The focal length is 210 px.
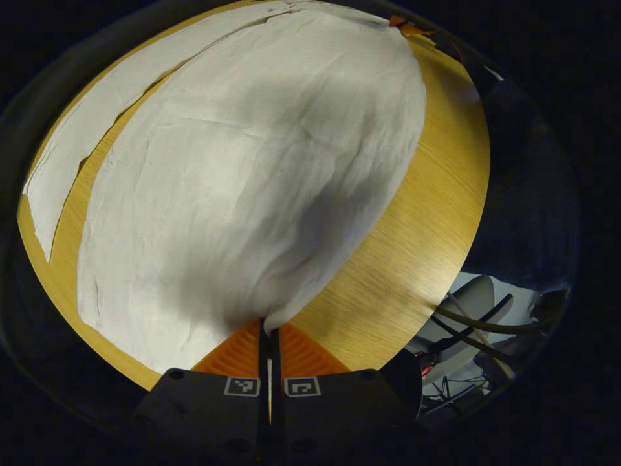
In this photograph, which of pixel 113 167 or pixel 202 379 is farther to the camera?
pixel 113 167

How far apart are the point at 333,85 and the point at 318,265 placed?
0.164 m

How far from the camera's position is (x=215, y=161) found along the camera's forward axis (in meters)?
0.126

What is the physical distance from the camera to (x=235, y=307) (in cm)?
12.8

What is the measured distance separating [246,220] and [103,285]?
0.163 metres

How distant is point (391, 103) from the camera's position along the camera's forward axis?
0.133 meters

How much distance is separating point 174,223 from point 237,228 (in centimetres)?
4.8

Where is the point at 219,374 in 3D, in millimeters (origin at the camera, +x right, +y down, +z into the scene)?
(-36, 72, 65)

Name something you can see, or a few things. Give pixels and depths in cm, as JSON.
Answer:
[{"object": "wooden table", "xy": [414, 246], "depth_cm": 13.5}]

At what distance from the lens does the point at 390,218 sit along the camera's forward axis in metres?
0.134

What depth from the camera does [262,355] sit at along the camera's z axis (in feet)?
0.289

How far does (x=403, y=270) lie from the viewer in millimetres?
135

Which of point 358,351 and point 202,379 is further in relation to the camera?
point 358,351

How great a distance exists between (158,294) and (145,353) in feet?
0.279

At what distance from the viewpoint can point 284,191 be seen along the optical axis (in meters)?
0.130

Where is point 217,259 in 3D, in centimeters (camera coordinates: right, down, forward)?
(-6.2, 2.0, 12.7)

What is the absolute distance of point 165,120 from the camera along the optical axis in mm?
121
